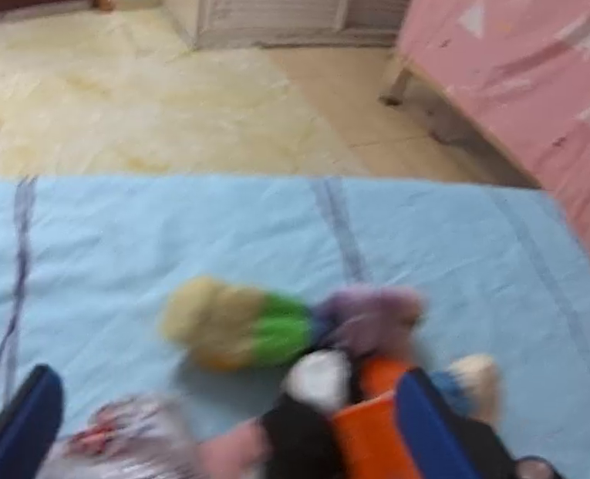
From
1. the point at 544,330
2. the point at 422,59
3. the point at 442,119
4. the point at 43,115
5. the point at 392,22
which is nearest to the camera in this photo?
the point at 544,330

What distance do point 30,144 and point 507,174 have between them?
172.2cm

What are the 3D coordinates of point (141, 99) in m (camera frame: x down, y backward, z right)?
(-0.531, -1.666, -0.564)

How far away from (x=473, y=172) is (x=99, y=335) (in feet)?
5.921

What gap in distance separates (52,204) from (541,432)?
1.092ft

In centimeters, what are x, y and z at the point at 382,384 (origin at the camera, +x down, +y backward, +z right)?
(6.7, -21.4, 4.2)

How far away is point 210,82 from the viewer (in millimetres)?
1830

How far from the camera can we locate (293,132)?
171.3cm

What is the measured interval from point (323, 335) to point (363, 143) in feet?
5.301

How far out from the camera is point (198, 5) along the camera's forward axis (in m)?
1.877

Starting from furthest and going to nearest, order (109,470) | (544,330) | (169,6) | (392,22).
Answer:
1. (392,22)
2. (169,6)
3. (544,330)
4. (109,470)

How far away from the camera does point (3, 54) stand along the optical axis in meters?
1.740

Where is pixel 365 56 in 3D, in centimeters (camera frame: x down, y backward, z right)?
(-94.4, -233.1, 38.8)

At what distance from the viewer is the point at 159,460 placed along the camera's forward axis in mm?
151

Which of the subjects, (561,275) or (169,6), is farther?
(169,6)

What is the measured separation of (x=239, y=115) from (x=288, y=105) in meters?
0.230

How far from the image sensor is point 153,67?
1.841 metres

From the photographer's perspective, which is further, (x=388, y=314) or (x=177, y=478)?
(x=388, y=314)

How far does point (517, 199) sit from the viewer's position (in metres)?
0.393

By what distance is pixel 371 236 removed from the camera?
1.036ft

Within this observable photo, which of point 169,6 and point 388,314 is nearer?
point 388,314

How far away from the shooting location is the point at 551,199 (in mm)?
411

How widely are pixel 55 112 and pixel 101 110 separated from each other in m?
0.172
